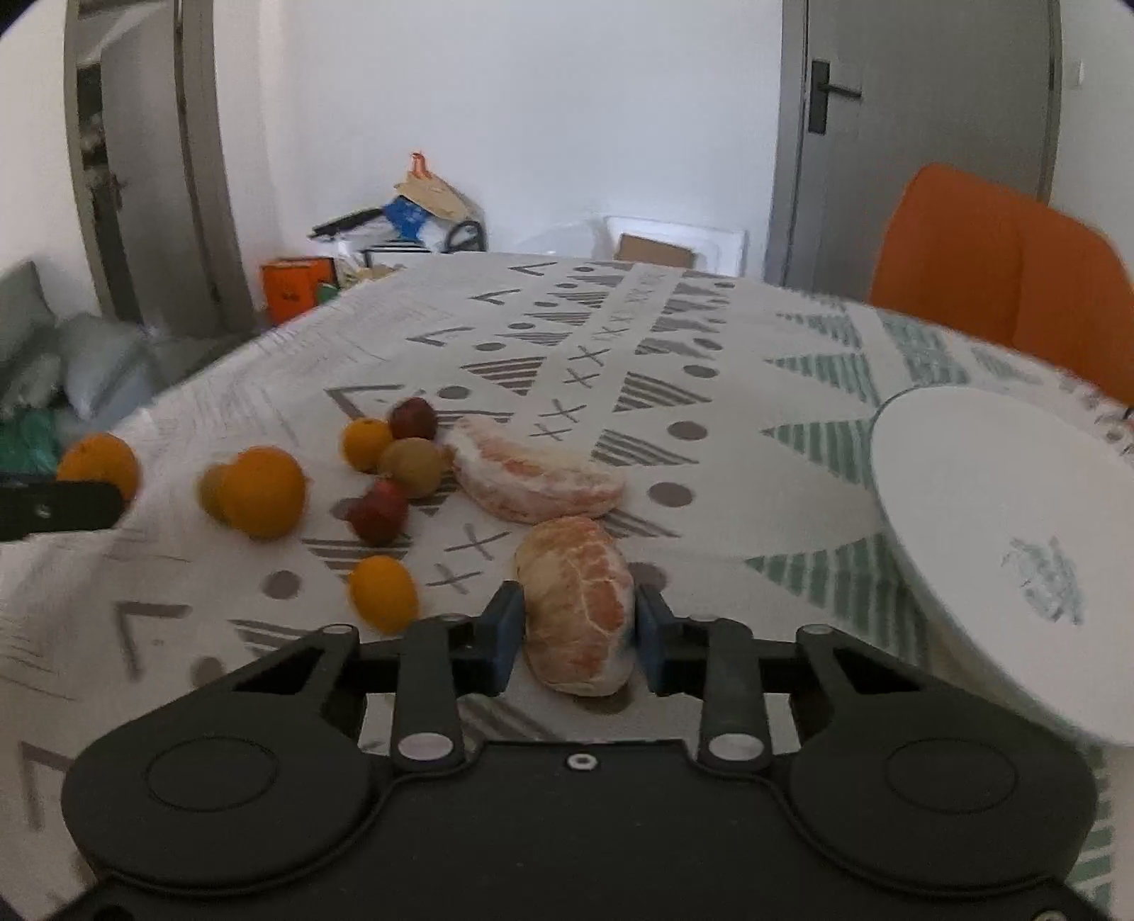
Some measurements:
Question: Whats the length of the peeled segment at pixel (529, 484)
[centimeters]
Answer: about 6.9 cm

Question: Which is the far one, the white plate at pixel (1006, 509) or the smaller orange fruit at pixel (383, 593)?
Answer: the white plate

Question: Depth estimate for the peeled segment at pixel (529, 484), please. [centimeters]
Answer: about 19.9 cm

